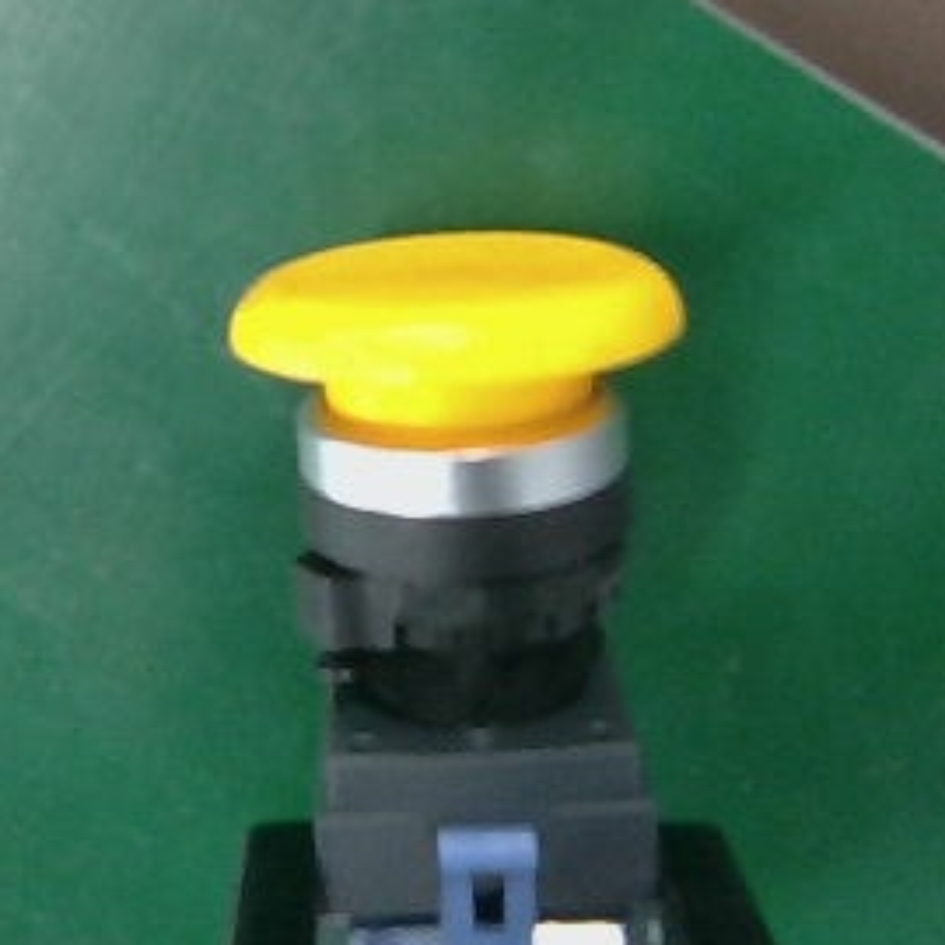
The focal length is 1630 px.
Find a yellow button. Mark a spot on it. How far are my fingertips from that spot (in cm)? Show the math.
Where the fingertips would meet: at (480, 922), depth ≈ 16.0 cm
Yellow button: at (449, 337), depth ≈ 13.8 cm
Ahead = object depth - fingertip depth = 13.8 - 16.0 = -2.2 cm
Right of the fingertips ≈ -0.4 cm
Down from the fingertips ≈ -5.8 cm
Distance = sqrt(ahead^2 + right^2 + down^2) = sqrt((-2.2)^2 + (-0.4)^2 + (-5.8)^2) = 6.2 cm
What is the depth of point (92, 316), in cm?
16.7
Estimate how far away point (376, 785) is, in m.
0.139
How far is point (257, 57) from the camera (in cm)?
16.2
